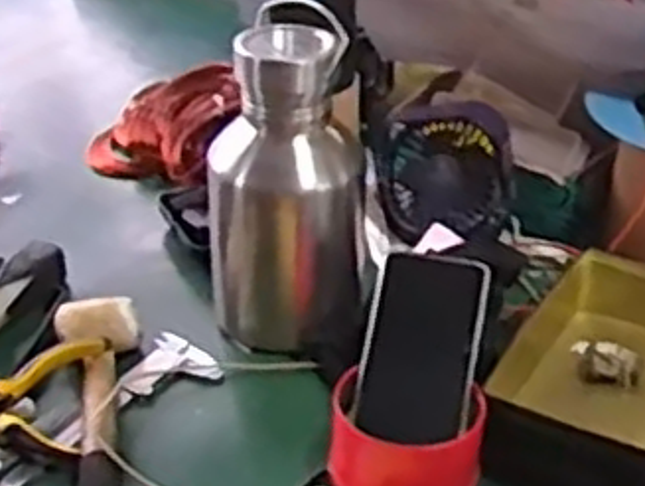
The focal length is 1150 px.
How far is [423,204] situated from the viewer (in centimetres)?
104.4

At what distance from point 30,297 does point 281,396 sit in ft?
0.808

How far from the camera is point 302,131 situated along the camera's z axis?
34.41 inches

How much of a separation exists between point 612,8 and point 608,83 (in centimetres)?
9.2

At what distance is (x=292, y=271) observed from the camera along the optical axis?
0.923m

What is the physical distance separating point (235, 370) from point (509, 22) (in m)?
0.404

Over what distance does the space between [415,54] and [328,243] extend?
36.1 centimetres

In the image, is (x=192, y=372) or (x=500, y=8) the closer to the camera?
(x=192, y=372)

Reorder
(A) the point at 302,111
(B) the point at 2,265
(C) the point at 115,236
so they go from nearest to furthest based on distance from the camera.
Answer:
(A) the point at 302,111 < (B) the point at 2,265 < (C) the point at 115,236

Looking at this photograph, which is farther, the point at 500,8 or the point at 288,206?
the point at 500,8

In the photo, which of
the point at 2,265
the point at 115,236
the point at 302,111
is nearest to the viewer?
the point at 302,111

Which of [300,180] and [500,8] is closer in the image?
[300,180]

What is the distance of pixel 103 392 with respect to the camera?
2.774 ft

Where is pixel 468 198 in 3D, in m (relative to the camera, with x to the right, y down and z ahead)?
(0.130, -0.039, 1.031)

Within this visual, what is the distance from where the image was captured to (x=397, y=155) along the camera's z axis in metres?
1.042

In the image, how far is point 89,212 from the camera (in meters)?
1.202

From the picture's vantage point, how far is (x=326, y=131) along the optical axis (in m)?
0.886

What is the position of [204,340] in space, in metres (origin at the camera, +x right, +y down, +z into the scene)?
(-0.111, 0.092, 1.078)

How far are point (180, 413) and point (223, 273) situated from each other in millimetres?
124

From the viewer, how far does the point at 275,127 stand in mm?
876

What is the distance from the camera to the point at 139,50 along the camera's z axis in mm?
1487

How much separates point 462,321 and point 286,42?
30.4 cm

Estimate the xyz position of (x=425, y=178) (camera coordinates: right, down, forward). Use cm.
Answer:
(9.2, -5.7, 104.1)
